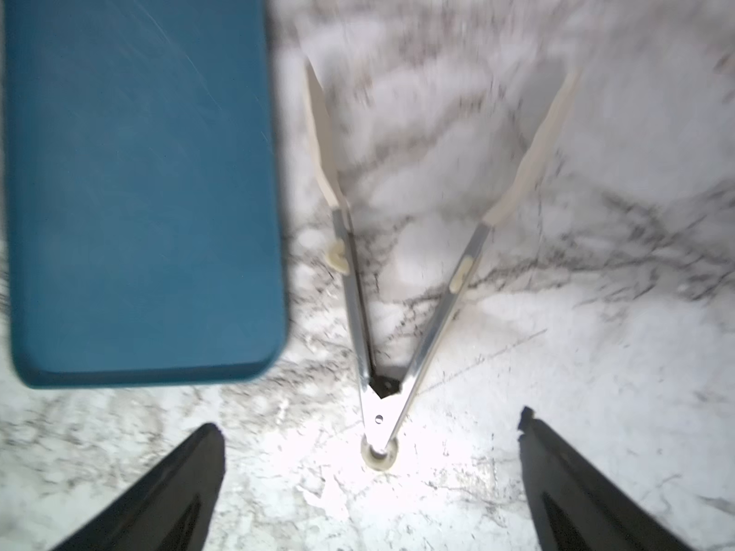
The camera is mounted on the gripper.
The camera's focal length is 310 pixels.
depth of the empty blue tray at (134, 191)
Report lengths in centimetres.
25.4 centimetres, roughly.
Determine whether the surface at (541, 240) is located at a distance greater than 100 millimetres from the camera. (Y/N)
Y.
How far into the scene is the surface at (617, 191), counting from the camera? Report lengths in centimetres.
I'd say 17.4 centimetres.
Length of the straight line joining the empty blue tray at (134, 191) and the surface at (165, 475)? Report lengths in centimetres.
About 25.3 centimetres, straight-line.
